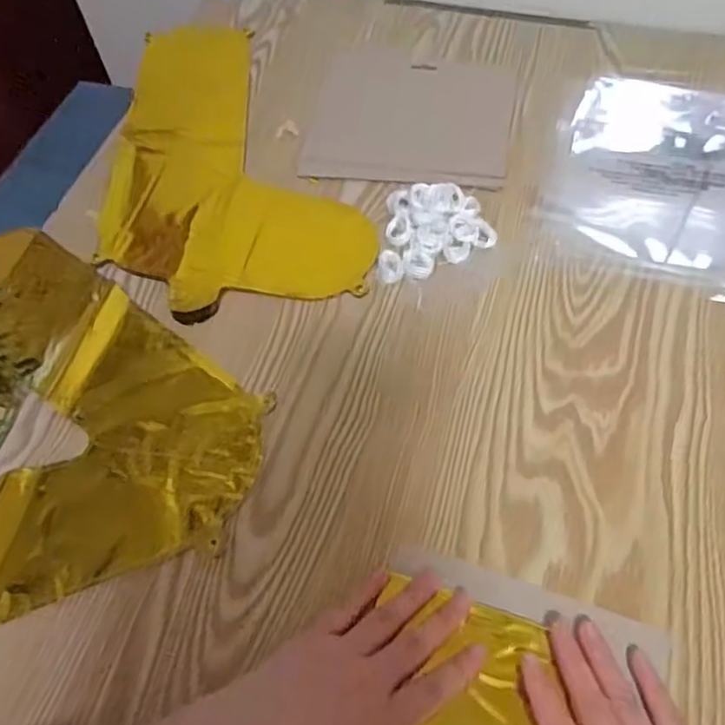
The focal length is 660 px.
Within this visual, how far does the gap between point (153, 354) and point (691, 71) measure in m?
0.667

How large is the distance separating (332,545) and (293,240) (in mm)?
273

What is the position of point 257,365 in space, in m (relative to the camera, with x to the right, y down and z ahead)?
(-0.082, 0.001, 0.516)

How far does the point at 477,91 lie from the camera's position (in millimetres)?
685

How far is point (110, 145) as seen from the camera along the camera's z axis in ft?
2.162

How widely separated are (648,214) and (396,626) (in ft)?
1.330

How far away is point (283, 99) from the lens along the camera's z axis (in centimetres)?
69.9

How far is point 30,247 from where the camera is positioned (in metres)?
0.616

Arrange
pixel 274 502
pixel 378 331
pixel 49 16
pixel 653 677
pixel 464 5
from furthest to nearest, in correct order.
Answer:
pixel 49 16 → pixel 464 5 → pixel 378 331 → pixel 274 502 → pixel 653 677

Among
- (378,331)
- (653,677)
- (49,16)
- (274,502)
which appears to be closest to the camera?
(653,677)

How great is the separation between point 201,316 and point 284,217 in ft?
0.412

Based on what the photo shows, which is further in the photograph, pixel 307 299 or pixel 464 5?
pixel 464 5

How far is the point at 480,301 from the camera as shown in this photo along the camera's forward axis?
536 millimetres

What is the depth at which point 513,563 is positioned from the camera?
0.427 m

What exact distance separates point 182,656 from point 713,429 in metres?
0.382

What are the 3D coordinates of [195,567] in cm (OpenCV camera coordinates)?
(-10.9, 13.1, 43.7)

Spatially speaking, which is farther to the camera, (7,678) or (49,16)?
(49,16)

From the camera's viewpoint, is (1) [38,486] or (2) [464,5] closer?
(1) [38,486]

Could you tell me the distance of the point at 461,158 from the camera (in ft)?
2.109

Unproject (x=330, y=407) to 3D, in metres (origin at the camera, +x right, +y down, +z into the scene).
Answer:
(-0.025, 0.032, 0.496)

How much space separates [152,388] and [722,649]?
41.3 cm

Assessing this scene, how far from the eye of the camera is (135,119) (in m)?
0.670

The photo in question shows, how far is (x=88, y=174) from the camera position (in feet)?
2.142
